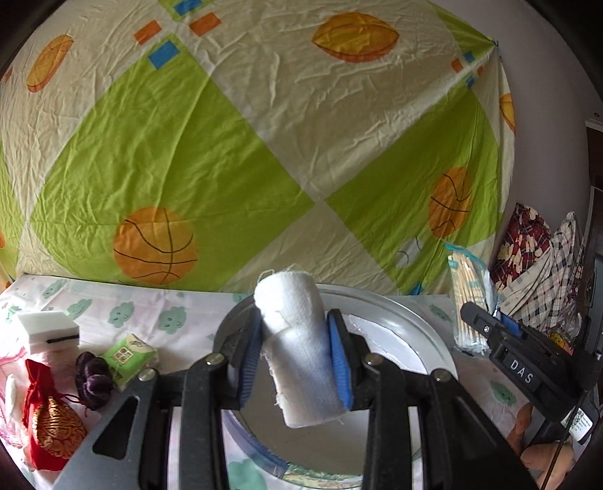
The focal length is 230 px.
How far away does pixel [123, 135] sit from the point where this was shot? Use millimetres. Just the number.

217

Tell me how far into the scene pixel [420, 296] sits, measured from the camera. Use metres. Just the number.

0.464

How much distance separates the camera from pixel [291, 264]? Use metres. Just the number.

0.395

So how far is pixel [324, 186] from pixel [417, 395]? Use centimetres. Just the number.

30.3

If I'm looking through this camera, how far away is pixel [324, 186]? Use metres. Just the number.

0.325

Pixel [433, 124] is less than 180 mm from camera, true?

No

